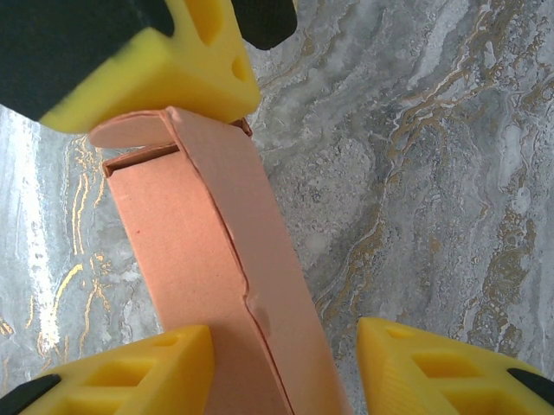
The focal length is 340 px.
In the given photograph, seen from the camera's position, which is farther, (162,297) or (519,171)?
(519,171)

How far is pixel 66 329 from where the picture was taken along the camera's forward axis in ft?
0.60

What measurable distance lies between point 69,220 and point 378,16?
0.21 meters

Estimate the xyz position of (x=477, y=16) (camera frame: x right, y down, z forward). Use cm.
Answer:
(12.3, -11.8, 20.7)

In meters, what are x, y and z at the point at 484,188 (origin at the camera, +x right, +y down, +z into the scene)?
(0.129, -0.012, 0.211)

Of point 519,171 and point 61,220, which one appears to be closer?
point 61,220

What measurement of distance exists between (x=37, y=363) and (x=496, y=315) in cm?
27.3

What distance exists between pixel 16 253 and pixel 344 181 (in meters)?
0.18

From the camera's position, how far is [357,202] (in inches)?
7.91

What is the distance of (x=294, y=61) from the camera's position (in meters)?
0.19

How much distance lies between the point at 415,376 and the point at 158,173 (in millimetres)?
74

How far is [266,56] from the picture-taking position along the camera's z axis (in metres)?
0.19

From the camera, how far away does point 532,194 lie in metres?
0.21

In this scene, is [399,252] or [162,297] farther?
[399,252]

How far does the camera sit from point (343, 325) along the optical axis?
202 millimetres

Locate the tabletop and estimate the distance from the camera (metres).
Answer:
(39, 216), 0.180 metres

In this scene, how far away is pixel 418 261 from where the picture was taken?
0.678ft

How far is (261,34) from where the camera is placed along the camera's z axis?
10.7cm
